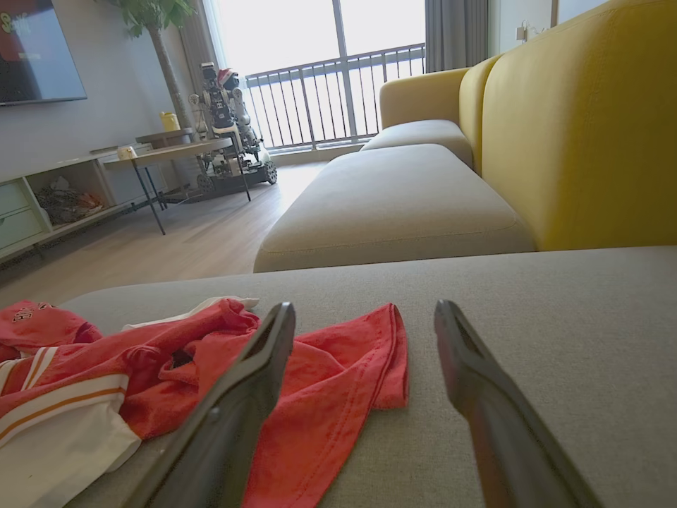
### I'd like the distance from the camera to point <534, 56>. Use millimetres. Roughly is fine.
677 millimetres

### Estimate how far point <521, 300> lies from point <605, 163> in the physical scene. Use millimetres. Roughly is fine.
316 millimetres

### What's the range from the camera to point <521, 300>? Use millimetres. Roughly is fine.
323 millimetres

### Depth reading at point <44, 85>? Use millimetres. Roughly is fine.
2044 millimetres

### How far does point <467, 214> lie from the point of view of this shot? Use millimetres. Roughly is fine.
666 millimetres

